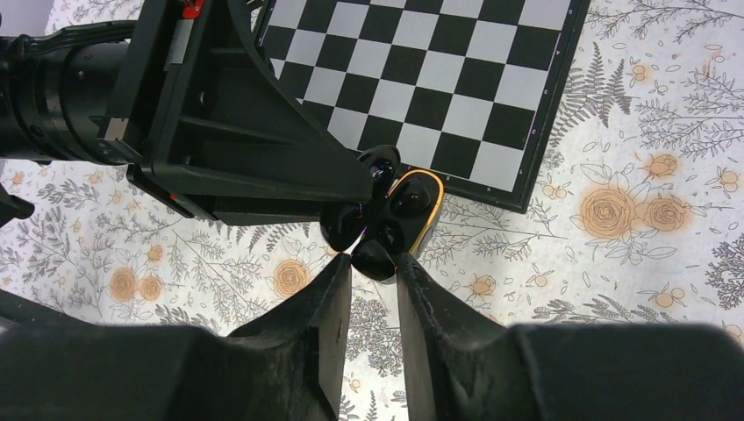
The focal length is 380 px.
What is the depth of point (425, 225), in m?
0.166
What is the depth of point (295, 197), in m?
0.155
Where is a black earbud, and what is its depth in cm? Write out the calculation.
Position in the image: (411, 197)
Opposite edges: (392, 212), (424, 187)
Size in the image = sqrt((424 - 392)^2 + (212 - 187)^2) = 41 px
Real size: about 1.8 cm
Distance = focal length * real size / size in the image = 380 * 1.8 / 41 = 16.7 cm
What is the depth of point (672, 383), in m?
0.030
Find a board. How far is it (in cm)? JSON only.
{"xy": [430, 76], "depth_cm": 34.3}
